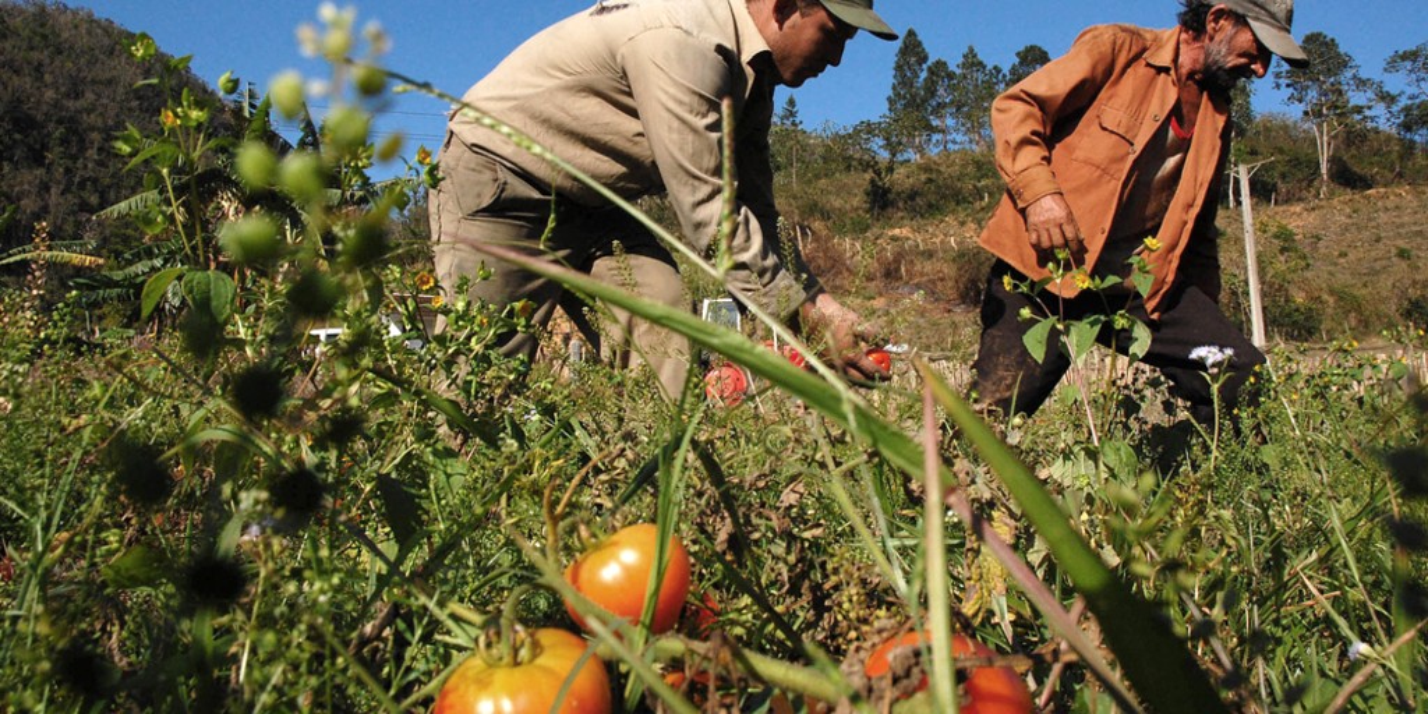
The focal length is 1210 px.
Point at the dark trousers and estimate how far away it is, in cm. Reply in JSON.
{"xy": [1165, 354], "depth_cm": 244.5}
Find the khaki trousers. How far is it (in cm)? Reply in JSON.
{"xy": [562, 241], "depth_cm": 233.5}
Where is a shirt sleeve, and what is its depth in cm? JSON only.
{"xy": [699, 161], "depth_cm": 204.6}
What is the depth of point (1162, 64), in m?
2.433
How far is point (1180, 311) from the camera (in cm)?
245.1
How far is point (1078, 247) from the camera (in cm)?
234.9
